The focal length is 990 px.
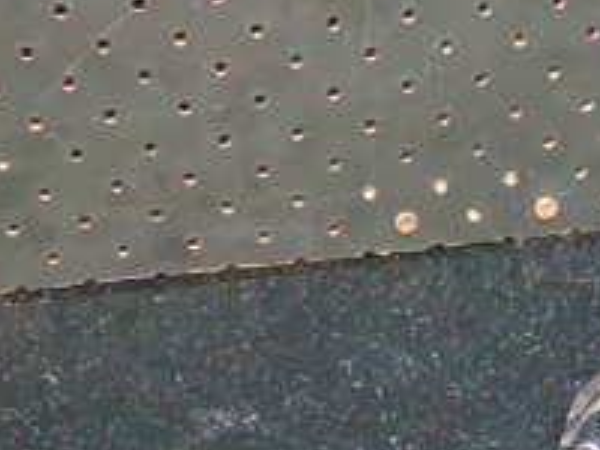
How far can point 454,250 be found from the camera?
1.231ft

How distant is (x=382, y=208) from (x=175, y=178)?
2.95 inches

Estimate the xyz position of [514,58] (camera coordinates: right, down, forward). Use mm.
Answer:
(70, -56, 345)

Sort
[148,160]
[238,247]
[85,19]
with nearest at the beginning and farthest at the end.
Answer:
[85,19], [148,160], [238,247]

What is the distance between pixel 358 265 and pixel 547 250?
0.07 m

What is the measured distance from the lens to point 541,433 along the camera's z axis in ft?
0.99

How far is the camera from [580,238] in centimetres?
38.3

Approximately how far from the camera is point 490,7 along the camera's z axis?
13.22 inches

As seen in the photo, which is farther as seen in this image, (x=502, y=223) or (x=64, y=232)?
(x=502, y=223)

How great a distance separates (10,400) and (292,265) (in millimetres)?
115

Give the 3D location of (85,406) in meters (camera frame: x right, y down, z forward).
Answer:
(-0.067, 0.057, 0.304)

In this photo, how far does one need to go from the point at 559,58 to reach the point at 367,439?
0.476 feet

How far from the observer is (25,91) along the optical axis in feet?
1.04

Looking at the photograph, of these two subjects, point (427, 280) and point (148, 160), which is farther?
point (427, 280)

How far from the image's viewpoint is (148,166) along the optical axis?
13.28 inches

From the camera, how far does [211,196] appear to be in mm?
347

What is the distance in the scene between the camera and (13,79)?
31.3 centimetres

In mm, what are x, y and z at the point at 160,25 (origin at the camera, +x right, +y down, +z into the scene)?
(-45, -65, 316)

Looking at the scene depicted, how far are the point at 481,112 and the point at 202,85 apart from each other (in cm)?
9.7

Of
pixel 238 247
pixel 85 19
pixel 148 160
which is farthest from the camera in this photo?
pixel 238 247

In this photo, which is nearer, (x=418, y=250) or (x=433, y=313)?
(x=433, y=313)

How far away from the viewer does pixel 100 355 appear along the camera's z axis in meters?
0.32

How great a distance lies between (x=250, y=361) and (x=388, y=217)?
7.8cm
